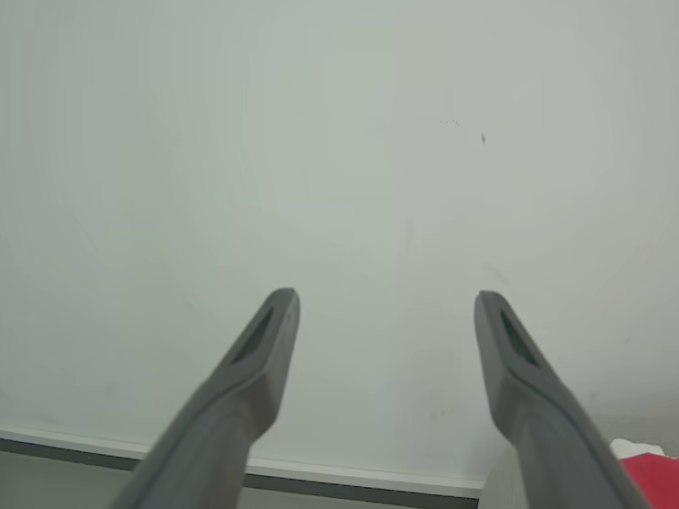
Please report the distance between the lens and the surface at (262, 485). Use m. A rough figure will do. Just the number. 0.78
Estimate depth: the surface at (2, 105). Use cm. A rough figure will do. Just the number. 61
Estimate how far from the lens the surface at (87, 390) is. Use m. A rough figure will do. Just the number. 0.80
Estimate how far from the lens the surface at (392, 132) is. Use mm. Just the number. 479
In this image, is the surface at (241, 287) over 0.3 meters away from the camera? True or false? true
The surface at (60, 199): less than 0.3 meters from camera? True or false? false
